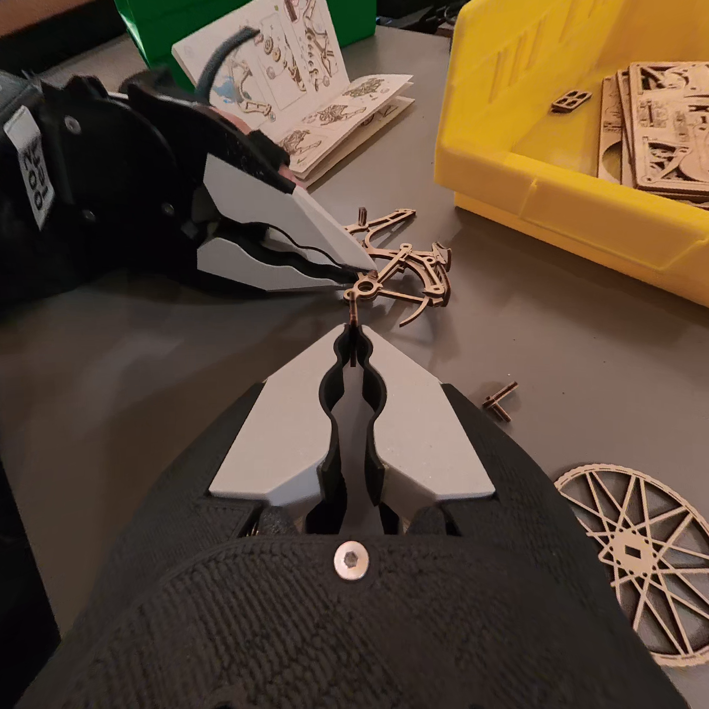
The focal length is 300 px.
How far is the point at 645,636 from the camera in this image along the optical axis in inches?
4.33

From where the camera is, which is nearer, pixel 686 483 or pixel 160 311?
pixel 686 483

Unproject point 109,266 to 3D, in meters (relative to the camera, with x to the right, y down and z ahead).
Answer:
(-0.205, -0.074, 0.248)

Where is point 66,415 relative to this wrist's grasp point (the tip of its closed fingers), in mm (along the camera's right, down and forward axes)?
(-180, 52, 33)

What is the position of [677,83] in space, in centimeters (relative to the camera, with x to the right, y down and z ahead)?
(24.9, -21.0, 23.0)

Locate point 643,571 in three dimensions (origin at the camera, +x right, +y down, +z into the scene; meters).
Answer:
(0.113, 0.084, 0.116)

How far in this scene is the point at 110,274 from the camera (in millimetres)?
251

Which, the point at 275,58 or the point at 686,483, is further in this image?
the point at 275,58

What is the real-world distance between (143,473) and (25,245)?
118mm

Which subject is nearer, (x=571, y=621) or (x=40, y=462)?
(x=571, y=621)

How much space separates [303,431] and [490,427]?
1.98 inches

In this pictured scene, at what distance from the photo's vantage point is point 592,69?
0.931 feet

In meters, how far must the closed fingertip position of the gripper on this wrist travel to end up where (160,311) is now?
0.156

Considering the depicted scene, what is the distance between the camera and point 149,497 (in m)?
0.064

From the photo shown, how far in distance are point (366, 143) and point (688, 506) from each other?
1.096 ft

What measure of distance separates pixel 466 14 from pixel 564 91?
0.193 metres

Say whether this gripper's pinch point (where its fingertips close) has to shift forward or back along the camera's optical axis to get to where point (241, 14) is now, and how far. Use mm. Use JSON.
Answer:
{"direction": "forward", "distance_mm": 101}

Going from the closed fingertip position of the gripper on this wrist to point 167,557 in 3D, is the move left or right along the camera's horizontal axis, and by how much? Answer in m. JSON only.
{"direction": "left", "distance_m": 0.034}

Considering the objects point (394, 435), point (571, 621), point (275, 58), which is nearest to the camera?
point (571, 621)

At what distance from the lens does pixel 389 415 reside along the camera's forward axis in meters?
0.084

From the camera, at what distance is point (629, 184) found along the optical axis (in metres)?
0.196

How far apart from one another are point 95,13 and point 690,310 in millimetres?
910

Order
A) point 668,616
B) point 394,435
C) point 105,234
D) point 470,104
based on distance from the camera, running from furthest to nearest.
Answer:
point 470,104 → point 105,234 → point 668,616 → point 394,435

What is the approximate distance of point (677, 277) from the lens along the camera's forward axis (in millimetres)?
156

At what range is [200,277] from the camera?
0.181 meters

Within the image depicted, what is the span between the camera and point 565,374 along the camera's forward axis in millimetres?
159

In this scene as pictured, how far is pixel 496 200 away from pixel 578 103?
0.577ft
